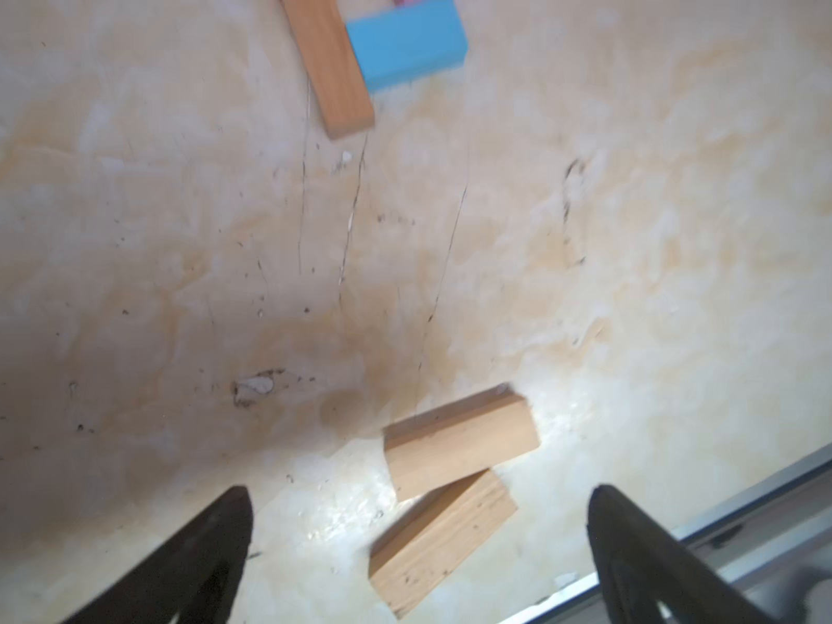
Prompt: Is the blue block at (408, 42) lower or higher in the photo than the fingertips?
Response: higher

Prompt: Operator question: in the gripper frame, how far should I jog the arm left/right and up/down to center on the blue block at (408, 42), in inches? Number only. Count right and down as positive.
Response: (-0.2, -4.8)

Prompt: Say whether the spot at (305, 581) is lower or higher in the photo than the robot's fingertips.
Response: lower

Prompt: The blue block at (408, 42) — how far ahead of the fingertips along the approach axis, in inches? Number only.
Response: 6.1

